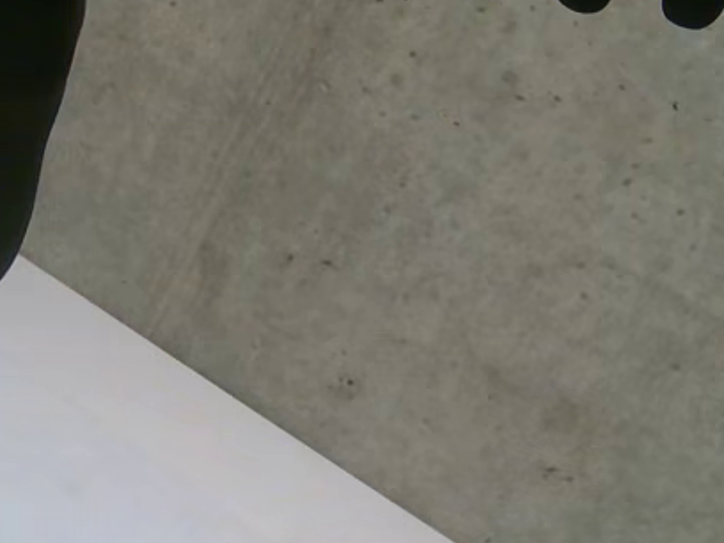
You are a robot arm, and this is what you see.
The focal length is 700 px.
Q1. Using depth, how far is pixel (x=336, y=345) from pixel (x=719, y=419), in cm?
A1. 34.9 cm.

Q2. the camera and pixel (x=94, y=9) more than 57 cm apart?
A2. Yes.

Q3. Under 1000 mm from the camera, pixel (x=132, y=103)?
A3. Yes.

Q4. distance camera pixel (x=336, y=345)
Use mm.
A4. 687 mm.

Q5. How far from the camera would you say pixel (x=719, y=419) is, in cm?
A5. 60.6 cm.

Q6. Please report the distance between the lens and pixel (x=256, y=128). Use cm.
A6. 69.2 cm.

